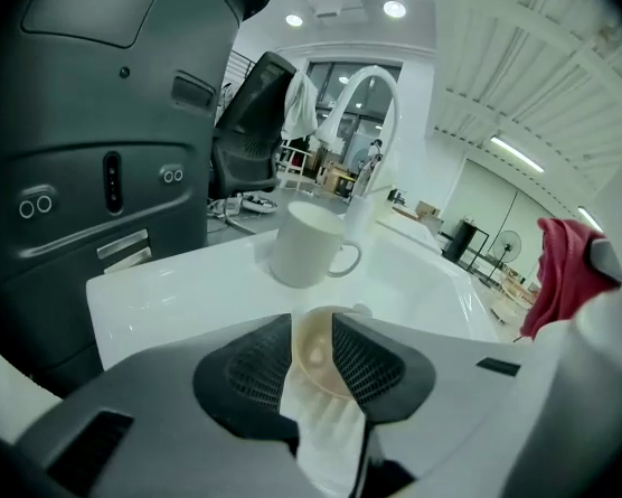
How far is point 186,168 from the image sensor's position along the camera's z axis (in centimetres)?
28.1

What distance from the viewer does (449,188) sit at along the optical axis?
3726 mm

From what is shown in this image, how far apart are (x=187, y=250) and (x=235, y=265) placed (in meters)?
0.286

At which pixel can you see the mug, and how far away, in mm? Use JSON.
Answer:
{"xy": [307, 243], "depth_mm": 190}

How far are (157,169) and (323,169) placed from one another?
18.014 feet

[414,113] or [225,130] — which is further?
[414,113]

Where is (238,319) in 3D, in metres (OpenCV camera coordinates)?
(-0.072, 0.072, 0.158)

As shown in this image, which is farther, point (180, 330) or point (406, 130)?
point (406, 130)

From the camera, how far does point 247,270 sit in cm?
20.9

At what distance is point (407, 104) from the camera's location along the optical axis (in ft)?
10.815

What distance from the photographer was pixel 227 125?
0.517m

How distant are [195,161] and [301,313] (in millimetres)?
374

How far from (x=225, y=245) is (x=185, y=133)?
255mm

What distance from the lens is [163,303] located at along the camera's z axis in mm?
123

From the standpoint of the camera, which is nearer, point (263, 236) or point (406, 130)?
point (263, 236)

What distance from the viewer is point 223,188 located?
0.620m

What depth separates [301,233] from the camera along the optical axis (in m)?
0.186

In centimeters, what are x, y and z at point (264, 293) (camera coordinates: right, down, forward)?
(-5.6, 5.5, 19.8)
